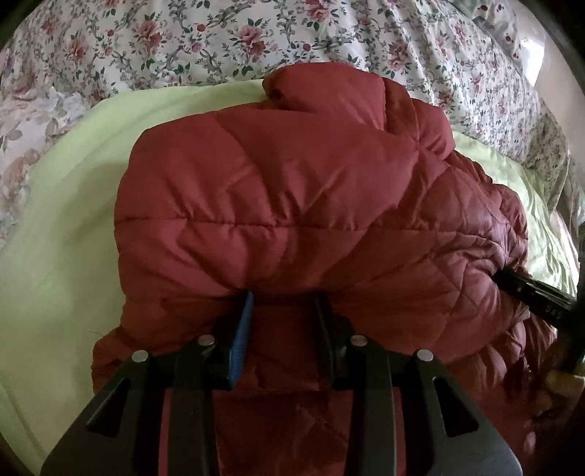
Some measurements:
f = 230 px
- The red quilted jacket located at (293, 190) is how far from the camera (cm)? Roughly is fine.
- 11cm
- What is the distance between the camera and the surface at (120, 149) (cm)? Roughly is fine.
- 19cm
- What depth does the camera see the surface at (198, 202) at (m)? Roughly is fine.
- 0.10m
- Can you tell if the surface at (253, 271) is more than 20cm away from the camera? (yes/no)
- No
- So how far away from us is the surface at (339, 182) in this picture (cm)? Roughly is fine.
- 11cm
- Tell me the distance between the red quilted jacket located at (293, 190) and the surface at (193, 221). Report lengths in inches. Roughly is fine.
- 2in
